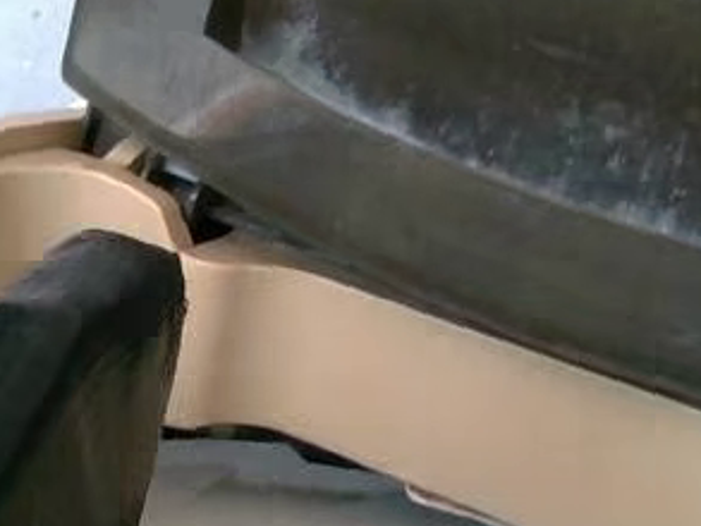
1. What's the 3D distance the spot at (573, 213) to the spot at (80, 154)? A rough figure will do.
185 millimeters
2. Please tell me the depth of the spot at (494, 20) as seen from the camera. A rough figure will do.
330 millimeters
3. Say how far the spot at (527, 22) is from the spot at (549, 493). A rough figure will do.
168 millimeters
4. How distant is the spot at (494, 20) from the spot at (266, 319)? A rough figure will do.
135 millimeters
